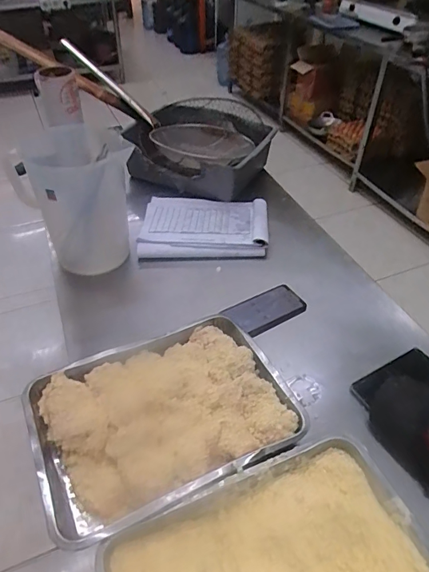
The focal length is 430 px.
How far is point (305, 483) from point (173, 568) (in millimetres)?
203

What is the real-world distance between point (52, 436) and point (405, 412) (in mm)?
543

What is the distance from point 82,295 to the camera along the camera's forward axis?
0.944 metres

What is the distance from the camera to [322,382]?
2.528ft

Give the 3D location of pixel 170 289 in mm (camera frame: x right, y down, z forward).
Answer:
(-98, 7, 960)

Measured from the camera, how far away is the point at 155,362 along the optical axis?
2.435 ft

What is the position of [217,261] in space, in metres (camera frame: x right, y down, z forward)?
(0.006, -0.057, 1.007)

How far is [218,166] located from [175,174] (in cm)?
13.0

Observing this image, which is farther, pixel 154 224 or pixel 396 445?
pixel 154 224

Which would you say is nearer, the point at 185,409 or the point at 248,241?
the point at 185,409

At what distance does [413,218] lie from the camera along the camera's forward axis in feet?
8.306

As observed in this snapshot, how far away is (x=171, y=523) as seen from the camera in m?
0.562

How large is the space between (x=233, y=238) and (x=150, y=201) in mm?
302

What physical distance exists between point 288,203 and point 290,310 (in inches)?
15.45

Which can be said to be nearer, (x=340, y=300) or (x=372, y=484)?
(x=372, y=484)

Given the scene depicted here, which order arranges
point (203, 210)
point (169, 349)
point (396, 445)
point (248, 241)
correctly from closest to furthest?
point (396, 445) → point (169, 349) → point (248, 241) → point (203, 210)

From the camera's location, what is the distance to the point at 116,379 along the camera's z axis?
0.714 metres

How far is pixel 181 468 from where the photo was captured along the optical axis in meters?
0.602

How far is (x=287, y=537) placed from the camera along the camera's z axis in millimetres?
550

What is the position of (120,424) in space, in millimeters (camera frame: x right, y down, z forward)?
(-141, 210, 650)

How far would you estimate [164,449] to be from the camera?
0.627 m

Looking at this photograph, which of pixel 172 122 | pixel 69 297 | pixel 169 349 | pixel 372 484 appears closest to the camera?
pixel 372 484

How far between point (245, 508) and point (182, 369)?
9.27 inches
